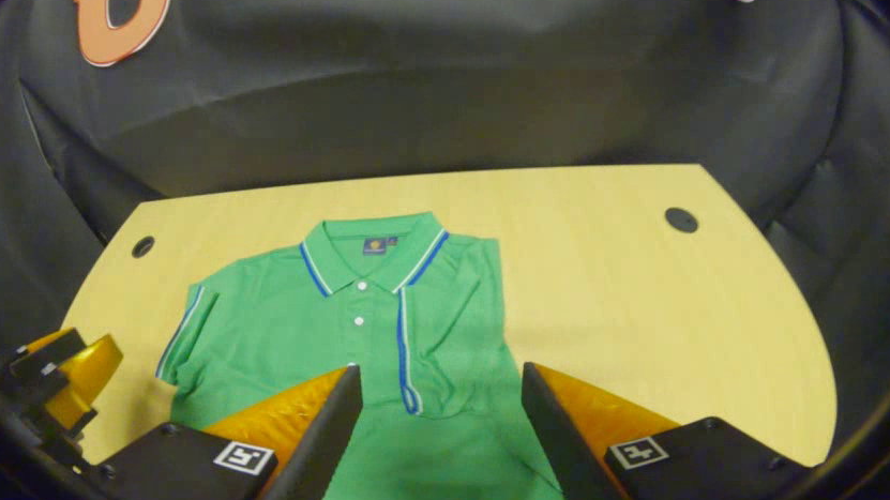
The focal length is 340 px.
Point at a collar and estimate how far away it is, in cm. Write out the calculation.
Location: (420, 232)
Opposite edges: (305, 261), (437, 249)
Size in pixels = sqrt((437 - 305)**2 + (261 - 249)**2) = 133 px
Actual size ~ 15.8 cm
Depth = focal length * actual size / size in pixels = 340 * 15.8 / 133 = 40.4 cm
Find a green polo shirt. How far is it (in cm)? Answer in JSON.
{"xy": [377, 297], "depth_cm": 34.7}
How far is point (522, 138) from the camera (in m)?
0.480
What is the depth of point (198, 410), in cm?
23.3
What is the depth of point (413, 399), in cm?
24.6
